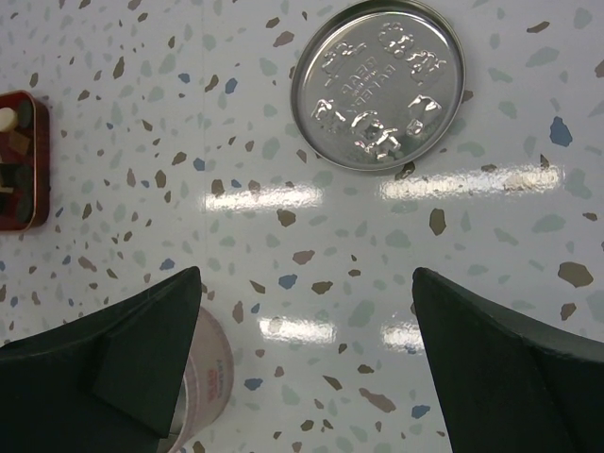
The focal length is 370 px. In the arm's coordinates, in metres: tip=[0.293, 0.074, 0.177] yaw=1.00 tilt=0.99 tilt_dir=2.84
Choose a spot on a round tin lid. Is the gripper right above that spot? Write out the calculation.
Round tin lid: at (378, 80)
Where the gripper would land: (382, 266)
Error right in the picture ≈ 0.001 m
Error up in the picture ≈ 0.150 m
Picture right, in the arm's axes = (cos(yaw), sin(yaw)) = (cos(1.00), sin(1.00)) = (0.540, 0.841)
Picture up, in the arm's axes = (-sin(yaw), cos(yaw)) = (-0.841, 0.540)
Move = error right · picture right + error up · picture up = 0.001 · (0.540, 0.841) + 0.150 · (-0.841, 0.540) = (-0.126, 0.082) m
Target = tip + move = (0.293, 0.074) + (-0.126, 0.082) = (0.167, 0.156) m
Length of the move = √((-0.126)² + 0.082²) = 0.150 m
Lined up (within 0.02 m)? 0.150 ≥ 0.02, so no
